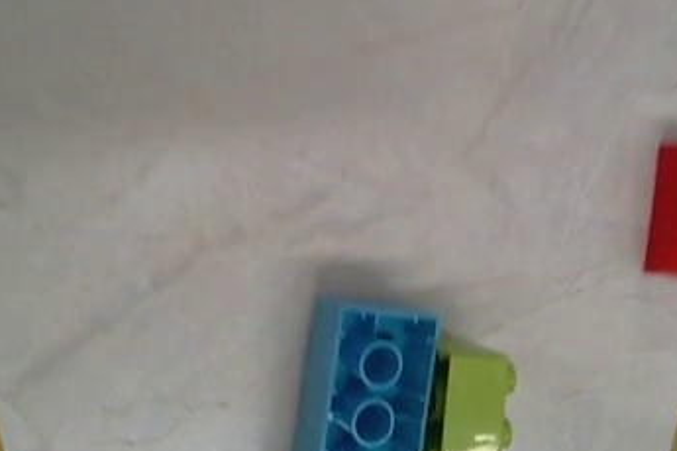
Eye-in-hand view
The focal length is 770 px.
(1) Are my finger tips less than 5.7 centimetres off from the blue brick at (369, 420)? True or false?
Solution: False
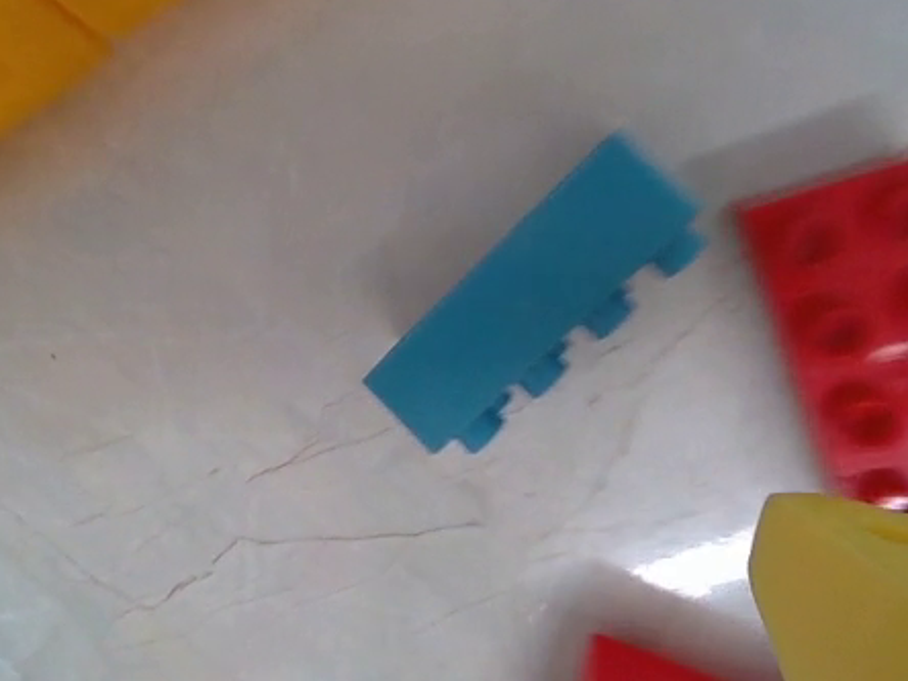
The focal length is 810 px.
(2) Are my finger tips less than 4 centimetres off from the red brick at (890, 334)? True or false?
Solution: False
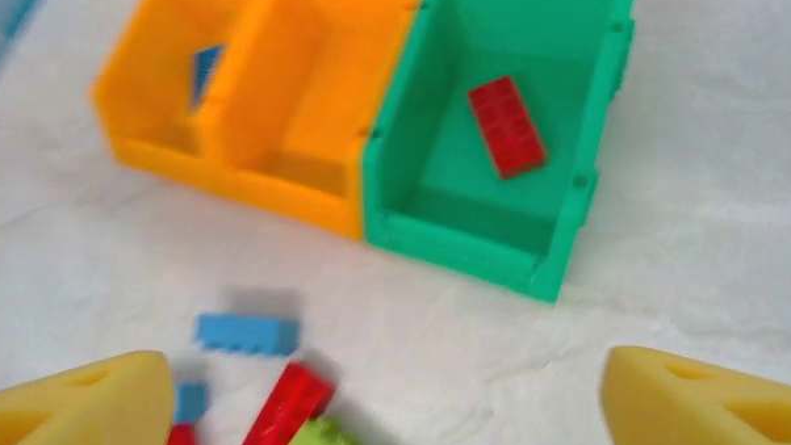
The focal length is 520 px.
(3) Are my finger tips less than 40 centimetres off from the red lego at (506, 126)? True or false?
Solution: True
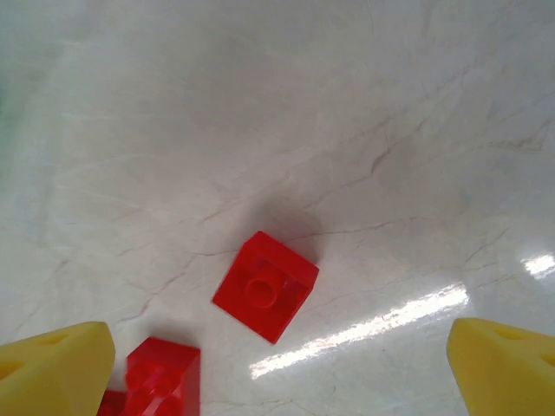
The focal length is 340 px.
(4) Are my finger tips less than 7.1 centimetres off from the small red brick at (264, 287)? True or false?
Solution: True
